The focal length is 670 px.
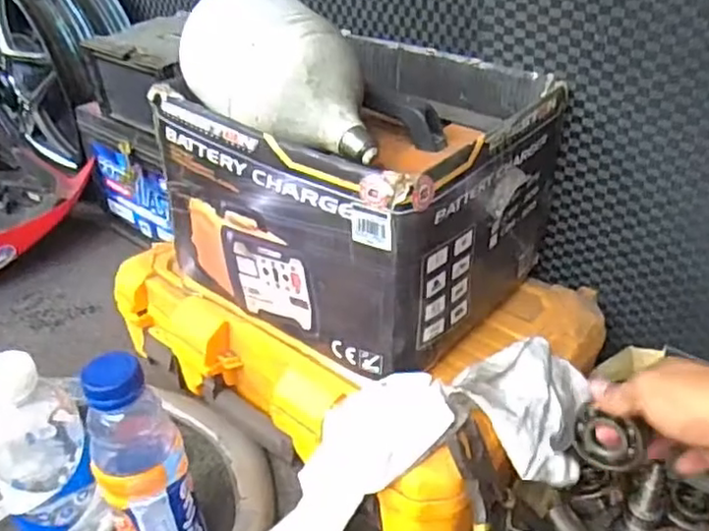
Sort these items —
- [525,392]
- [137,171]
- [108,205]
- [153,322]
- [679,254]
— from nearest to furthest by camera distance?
[525,392] < [679,254] < [153,322] < [137,171] < [108,205]

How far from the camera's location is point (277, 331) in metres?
0.62

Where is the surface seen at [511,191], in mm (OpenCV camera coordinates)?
(132, -62, 555)

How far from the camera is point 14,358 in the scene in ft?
1.66

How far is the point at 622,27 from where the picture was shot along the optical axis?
558mm

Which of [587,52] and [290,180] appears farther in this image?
[587,52]

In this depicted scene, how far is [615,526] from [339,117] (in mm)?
417

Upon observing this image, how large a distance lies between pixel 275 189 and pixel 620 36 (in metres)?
0.32

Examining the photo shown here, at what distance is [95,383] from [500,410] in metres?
0.30

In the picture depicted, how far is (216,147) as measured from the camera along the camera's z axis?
1.787 feet

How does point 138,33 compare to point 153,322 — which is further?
point 138,33

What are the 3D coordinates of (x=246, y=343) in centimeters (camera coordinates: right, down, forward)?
(-10.6, 7.6, 65.7)

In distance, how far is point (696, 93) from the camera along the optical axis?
544 millimetres

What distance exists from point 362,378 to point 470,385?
9.3 cm

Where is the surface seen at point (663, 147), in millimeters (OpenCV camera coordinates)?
(275, -105, 584)

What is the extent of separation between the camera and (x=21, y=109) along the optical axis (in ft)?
3.35

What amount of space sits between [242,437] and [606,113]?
0.46 metres

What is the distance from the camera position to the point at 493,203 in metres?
0.54

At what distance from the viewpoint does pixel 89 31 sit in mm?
958

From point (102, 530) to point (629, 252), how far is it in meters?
0.55

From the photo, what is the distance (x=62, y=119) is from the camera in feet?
3.41

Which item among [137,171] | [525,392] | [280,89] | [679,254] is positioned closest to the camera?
[280,89]

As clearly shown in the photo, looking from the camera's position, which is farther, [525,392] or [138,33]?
[138,33]
